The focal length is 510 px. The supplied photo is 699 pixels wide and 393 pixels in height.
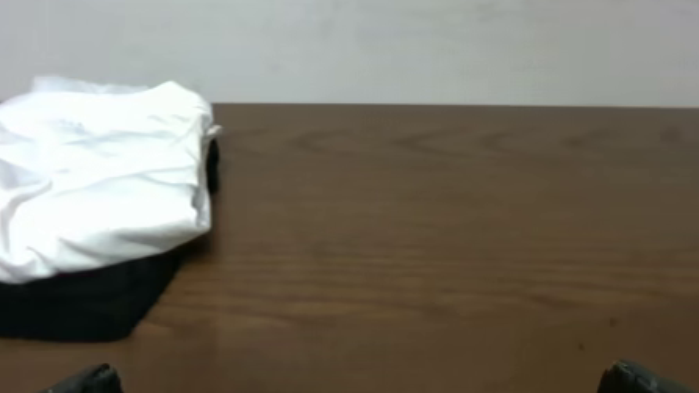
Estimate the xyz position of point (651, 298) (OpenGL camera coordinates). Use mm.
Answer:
(219, -74, -359)

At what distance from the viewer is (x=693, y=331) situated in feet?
1.097

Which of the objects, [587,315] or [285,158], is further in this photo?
[285,158]

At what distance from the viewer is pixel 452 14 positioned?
577 millimetres

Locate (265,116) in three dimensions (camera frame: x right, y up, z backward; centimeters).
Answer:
(-9.5, 8.9, -57.6)

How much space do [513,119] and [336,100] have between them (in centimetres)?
21.6

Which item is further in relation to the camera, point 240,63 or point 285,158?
point 240,63

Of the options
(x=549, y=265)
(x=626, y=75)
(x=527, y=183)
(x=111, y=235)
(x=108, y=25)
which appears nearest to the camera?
(x=111, y=235)

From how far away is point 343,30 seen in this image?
0.571m

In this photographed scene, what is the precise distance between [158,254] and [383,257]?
0.158 metres

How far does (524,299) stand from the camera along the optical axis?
35.1 cm

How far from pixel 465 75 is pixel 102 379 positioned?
58.6 cm

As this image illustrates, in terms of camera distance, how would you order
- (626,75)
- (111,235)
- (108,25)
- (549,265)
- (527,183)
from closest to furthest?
1. (111,235)
2. (549,265)
3. (527,183)
4. (108,25)
5. (626,75)

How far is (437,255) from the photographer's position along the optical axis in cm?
38.6

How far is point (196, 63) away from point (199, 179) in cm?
27.3

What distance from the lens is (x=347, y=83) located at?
603 millimetres

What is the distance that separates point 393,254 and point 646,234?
228mm

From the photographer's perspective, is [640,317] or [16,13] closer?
[640,317]

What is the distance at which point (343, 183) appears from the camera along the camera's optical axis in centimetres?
46.4

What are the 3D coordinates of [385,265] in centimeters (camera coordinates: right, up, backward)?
(2.7, -5.1, -37.4)

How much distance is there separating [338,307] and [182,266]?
0.116 m

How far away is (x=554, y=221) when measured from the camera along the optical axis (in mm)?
436

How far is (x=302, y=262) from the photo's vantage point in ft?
1.215
